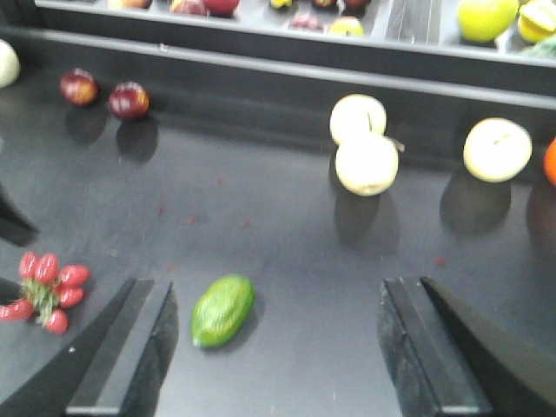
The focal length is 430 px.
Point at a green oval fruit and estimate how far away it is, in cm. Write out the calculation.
Location: (221, 310)
Edges: (197, 345), (244, 277)
Size in pixels = sqrt((244 - 197)**2 + (345 - 277)**2) = 83 px
True size ~ 8.3 cm
Depth = focal length * true size / size in pixels = 430 * 8.3 / 83 = 43.0 cm
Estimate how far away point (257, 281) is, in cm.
51.5
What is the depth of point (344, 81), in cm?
69.6
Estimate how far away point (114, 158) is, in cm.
67.5
